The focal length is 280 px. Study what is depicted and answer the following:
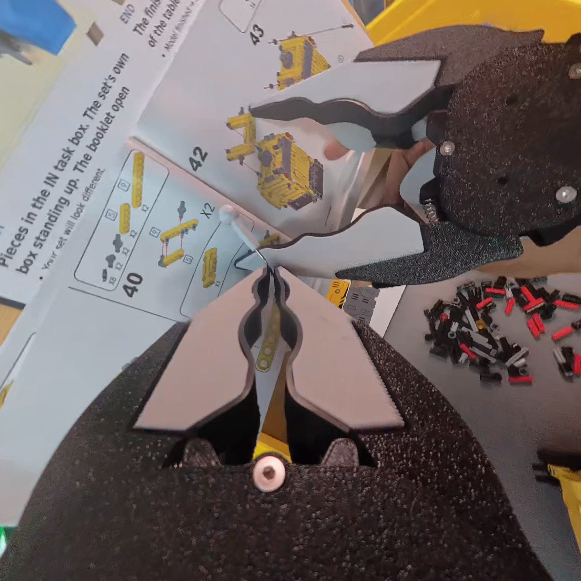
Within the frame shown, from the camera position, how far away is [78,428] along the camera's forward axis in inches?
2.35

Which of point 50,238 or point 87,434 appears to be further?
point 50,238

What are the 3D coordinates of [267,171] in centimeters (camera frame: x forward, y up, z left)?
(18.1, 7.7, 1.6)

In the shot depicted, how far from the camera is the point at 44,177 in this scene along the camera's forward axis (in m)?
0.122

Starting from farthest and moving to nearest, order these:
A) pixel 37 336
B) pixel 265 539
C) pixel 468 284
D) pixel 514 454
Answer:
1. pixel 468 284
2. pixel 514 454
3. pixel 37 336
4. pixel 265 539

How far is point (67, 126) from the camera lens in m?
0.126

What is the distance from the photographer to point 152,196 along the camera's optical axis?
0.136 metres

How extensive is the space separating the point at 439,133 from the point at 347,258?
6.7 cm

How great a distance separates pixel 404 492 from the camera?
0.163 ft

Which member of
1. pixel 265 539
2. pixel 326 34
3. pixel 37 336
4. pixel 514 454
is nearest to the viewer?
pixel 265 539

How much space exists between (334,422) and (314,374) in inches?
0.57

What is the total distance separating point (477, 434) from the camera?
260 mm

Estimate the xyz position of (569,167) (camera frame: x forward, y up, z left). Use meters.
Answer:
(0.106, 0.044, -0.099)

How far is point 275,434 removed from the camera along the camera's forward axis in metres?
0.335

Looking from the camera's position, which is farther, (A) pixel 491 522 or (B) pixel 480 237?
(B) pixel 480 237

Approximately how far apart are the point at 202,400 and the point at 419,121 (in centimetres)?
16.0

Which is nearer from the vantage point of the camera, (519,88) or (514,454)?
(519,88)

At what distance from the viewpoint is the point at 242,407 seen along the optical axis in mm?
68

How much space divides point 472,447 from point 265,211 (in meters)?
0.155

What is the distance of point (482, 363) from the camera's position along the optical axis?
27.4 cm

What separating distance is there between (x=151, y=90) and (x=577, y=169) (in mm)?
190

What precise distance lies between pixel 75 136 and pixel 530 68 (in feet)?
0.632

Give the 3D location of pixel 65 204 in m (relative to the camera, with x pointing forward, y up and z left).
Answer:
(0.127, 0.040, 0.107)
